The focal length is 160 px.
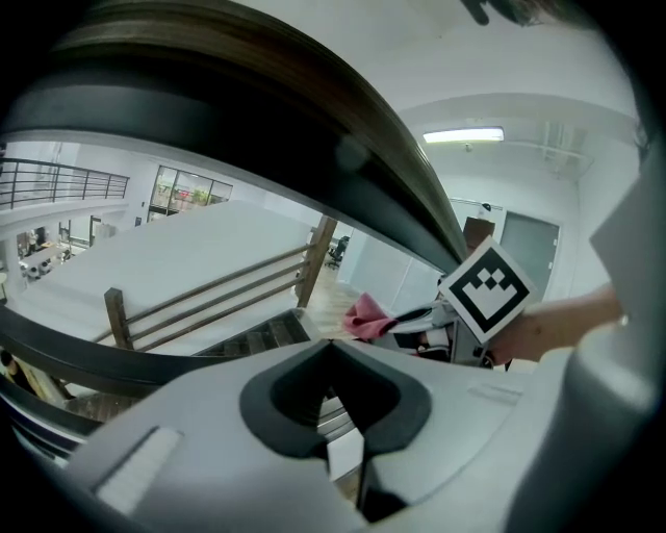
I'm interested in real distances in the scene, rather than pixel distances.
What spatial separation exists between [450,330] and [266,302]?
1573 millimetres

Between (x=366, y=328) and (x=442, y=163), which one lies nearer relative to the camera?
(x=366, y=328)

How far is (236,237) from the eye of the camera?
1.173m

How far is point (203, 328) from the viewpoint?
3.846 feet

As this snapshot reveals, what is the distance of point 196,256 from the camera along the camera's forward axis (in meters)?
1.030

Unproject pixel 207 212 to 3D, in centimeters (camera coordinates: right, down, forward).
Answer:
(-95.5, -41.9, 99.5)

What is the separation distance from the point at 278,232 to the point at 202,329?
3.827 feet

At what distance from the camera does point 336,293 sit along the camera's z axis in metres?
2.596

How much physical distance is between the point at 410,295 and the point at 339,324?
1.438 meters

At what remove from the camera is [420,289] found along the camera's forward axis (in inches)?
89.48

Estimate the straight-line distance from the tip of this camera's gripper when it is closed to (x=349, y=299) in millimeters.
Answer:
2461

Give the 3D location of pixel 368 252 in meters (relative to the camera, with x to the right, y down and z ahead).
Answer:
(0.773, -0.298, 3.167)

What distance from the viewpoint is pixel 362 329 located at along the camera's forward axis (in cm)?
17.8

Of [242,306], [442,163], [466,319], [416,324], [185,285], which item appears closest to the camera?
[466,319]

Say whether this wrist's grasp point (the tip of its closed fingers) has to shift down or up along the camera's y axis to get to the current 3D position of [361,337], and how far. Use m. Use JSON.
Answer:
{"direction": "down", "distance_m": 0.032}

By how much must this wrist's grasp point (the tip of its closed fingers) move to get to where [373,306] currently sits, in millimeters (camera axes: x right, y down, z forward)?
(48, -1, 92)

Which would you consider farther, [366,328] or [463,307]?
[366,328]

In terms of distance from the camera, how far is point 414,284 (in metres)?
2.365

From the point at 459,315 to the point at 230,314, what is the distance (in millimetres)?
1640

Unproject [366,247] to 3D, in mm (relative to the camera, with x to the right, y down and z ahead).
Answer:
(744, -413, 3226)

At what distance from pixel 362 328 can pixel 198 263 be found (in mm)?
1420

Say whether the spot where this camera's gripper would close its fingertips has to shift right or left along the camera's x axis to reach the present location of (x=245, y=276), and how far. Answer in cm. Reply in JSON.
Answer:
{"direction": "left", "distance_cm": 77.3}

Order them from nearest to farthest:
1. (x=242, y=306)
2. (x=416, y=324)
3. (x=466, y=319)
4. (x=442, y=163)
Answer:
(x=466, y=319), (x=416, y=324), (x=242, y=306), (x=442, y=163)

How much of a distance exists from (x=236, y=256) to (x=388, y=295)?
242.1 cm

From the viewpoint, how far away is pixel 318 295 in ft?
7.310

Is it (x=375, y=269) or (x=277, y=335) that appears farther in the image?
(x=375, y=269)

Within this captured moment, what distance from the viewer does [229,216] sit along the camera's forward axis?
109.5 centimetres
